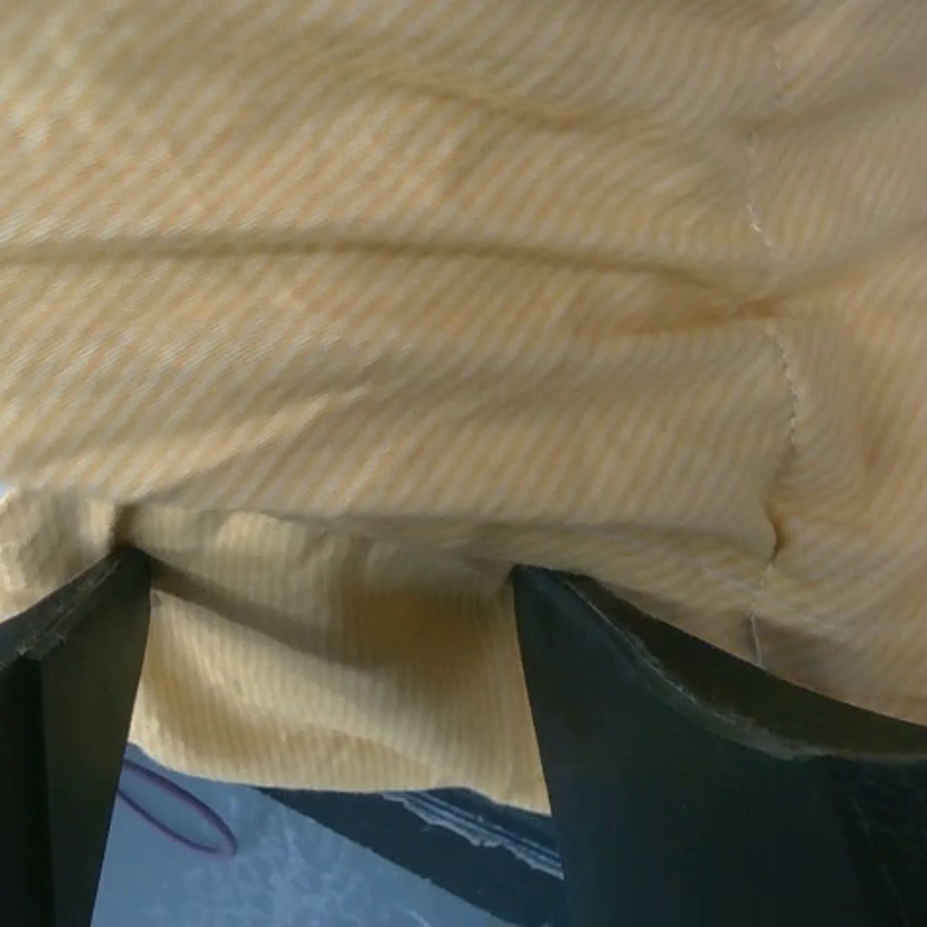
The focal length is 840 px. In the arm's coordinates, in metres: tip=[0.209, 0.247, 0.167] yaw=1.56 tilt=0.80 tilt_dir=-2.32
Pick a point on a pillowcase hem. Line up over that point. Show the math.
Pillowcase hem: at (337, 657)
Where the gripper would land: (331, 563)
Gap right in the picture ≈ 0.011 m
Gap up in the picture ≈ -0.009 m
Picture right, in the arm's axes = (cos(yaw), sin(yaw)) = (cos(1.56), sin(1.56)) = (0.011, 1.000)
Picture up, in the arm's axes = (-sin(yaw), cos(yaw)) = (-1.000, 0.011)
Move = gap right × picture right + gap up × picture up = 0.011 × (0.011, 1.000) + (-0.009) × (-1.000, 0.011) = (0.009, 0.011) m
Target = tip + move = (0.209, 0.247) + (0.009, 0.011) = (0.218, 0.258) m
Length of the move = √(0.009² + 0.011²) = 0.014 m
Lined up before moving (within 0.02 m)? 0.014 < 0.02, so yes
